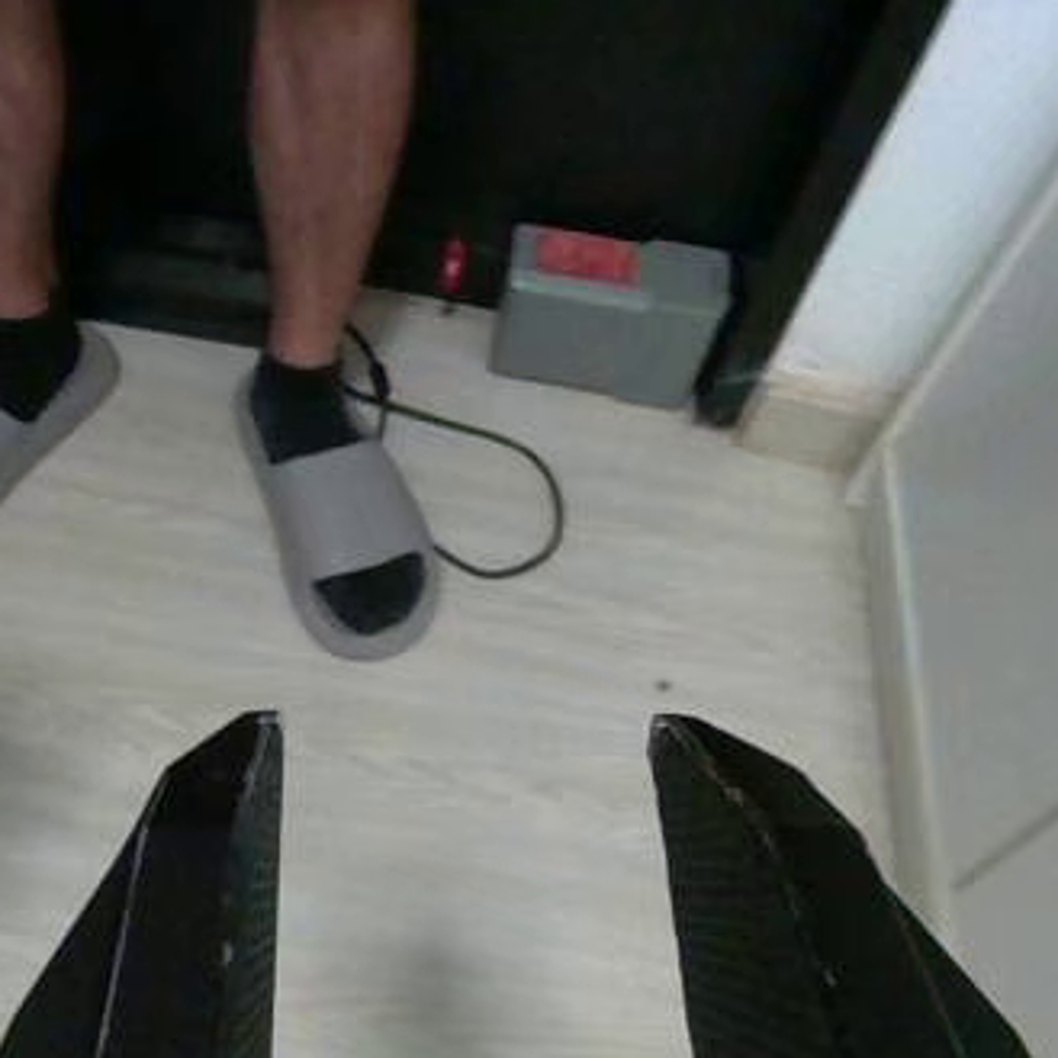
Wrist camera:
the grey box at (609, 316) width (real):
17 cm.
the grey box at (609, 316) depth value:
103 cm.
